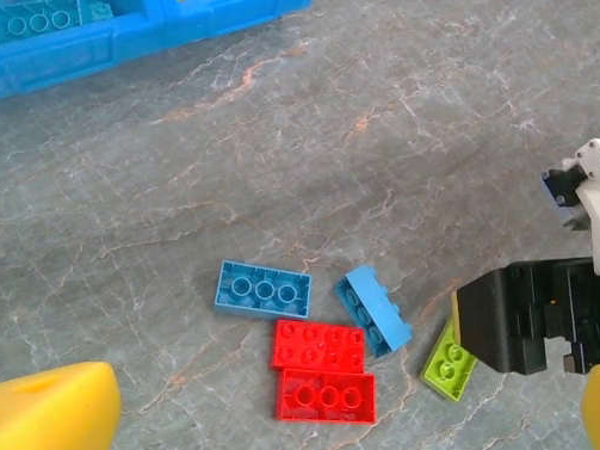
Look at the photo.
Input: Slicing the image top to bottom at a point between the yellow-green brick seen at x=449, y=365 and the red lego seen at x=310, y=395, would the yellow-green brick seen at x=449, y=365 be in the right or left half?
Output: Right.
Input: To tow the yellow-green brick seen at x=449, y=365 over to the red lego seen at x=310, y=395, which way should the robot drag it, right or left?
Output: Left.
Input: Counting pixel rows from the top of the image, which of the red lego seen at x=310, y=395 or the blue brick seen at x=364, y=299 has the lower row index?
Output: The blue brick.
